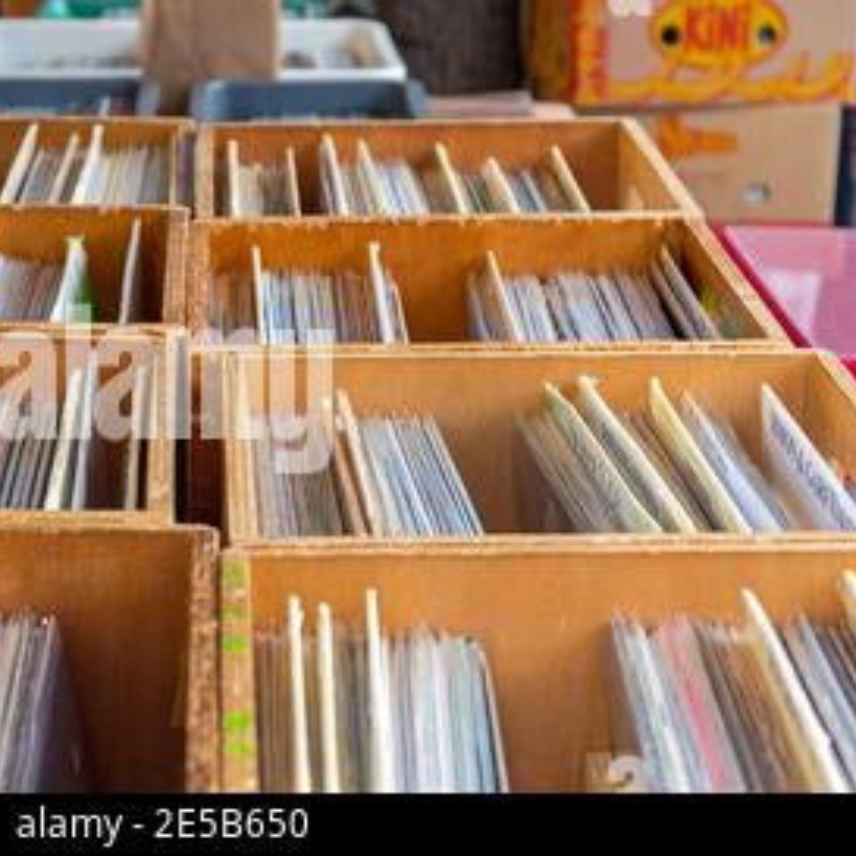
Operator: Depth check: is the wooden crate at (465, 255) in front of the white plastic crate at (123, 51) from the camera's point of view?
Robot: Yes.
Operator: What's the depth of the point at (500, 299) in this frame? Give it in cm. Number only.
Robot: 253.5
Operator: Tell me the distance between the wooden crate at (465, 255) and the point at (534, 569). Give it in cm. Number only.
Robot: 64.5
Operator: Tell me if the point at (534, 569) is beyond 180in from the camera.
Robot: No.
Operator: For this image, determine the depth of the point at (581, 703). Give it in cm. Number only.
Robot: 206.9
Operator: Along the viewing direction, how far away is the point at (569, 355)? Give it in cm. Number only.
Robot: 233.9
